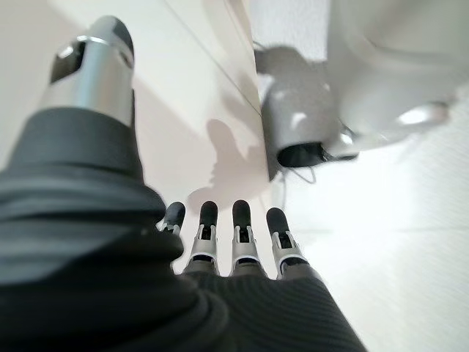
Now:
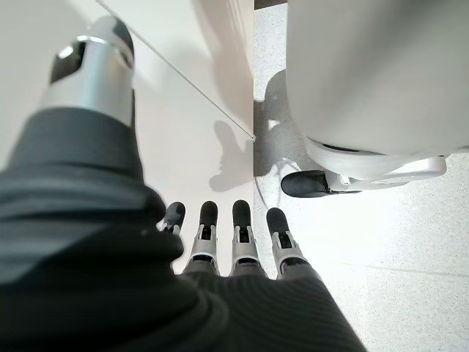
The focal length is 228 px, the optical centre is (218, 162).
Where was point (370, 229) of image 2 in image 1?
[391, 191]
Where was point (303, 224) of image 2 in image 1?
[321, 196]
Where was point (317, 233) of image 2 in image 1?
[336, 203]
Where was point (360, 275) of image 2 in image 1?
[386, 239]
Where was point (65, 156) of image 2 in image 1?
on the gripper
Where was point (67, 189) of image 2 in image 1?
on the gripper
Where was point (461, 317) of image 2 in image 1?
out of view
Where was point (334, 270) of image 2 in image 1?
[358, 238]
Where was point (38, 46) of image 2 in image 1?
out of view
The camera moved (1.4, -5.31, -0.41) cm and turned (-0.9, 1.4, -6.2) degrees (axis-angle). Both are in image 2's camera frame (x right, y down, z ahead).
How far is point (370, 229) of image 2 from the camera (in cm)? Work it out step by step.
Match in image 1: (391, 191)
Lens distortion: too large to triangulate
Estimated depth ≈ 51.9 cm
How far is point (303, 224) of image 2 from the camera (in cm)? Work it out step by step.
Match in image 1: (321, 196)
Lens distortion: small
With the camera's turn undone = (321, 196) rotated by (0.9, -1.4, 6.2) degrees = (310, 202)
Parallax in y = 202 - 224 = -22 px
Pixels from centre = 202 - 162 = 40 px
Depth = (focal length × move down - pixels from centre × move ahead) / parallax = (228 × (-5.31) - 40 × (-0.41)) / (-22) = (-1210.68 - (-16.4)) / (-22) = -1194.28 / (-22) = 54.3 cm
